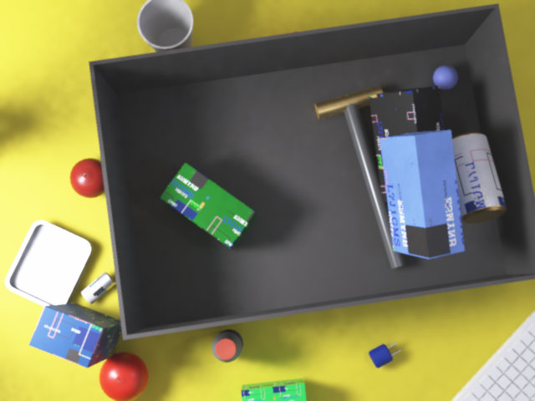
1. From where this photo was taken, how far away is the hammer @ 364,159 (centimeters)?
120.0 cm.
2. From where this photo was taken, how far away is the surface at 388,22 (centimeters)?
107.8 cm.
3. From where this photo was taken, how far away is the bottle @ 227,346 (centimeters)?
109.1 cm.
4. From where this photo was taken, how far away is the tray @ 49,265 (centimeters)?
120.6 cm.
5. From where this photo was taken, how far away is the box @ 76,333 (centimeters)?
103.6 cm.
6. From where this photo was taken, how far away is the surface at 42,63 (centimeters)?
124.6 cm.
